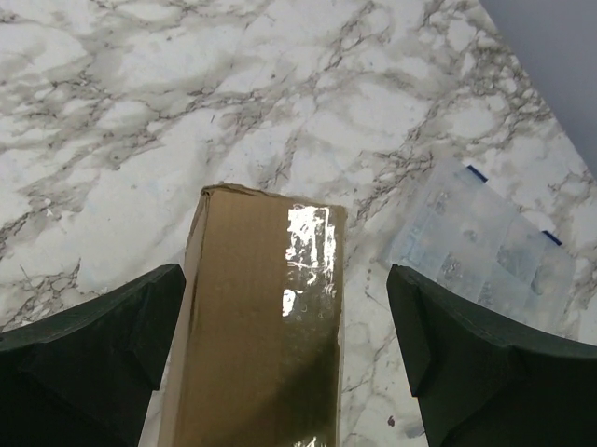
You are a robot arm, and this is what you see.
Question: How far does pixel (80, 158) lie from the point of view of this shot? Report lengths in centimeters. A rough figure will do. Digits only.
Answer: 30

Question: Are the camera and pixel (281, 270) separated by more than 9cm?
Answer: yes

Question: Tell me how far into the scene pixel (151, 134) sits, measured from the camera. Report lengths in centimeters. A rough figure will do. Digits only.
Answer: 33

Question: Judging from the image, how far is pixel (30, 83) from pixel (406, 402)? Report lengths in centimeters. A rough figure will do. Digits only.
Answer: 44

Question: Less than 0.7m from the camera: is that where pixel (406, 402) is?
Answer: yes

